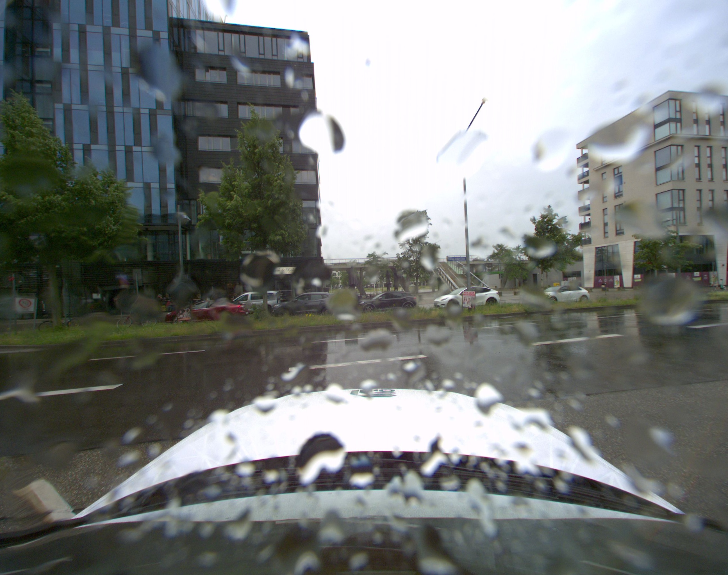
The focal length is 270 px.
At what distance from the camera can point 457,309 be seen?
612 inches

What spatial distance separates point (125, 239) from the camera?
1508cm

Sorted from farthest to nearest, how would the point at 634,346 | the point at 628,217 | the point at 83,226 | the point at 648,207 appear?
the point at 628,217 > the point at 648,207 > the point at 83,226 > the point at 634,346

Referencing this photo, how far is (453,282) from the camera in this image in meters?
37.4

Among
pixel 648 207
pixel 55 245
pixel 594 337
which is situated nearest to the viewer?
pixel 594 337

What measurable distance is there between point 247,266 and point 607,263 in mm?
53023

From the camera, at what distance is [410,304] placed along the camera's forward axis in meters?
18.4

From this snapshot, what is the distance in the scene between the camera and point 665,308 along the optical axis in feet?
60.4

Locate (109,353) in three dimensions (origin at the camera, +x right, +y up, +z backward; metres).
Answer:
(-10.02, -2.57, -10.52)

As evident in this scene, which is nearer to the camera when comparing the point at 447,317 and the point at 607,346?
the point at 607,346

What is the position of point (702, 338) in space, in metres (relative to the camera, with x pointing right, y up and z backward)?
(8.19, -1.27, -6.69)

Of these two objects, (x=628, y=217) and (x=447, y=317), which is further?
(x=628, y=217)

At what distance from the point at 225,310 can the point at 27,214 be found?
8.78 metres

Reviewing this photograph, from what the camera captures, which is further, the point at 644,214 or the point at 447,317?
the point at 644,214

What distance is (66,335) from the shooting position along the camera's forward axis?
12039 mm

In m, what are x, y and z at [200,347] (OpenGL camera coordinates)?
(-6.98, -2.50, -11.26)

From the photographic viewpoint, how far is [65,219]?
1253 cm

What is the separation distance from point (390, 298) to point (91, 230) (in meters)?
16.3

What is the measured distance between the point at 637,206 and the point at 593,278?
40.2 ft

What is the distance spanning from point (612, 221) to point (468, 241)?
4366cm

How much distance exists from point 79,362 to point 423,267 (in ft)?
51.2

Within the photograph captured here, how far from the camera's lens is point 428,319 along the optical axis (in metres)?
13.0

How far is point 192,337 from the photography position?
1081 centimetres
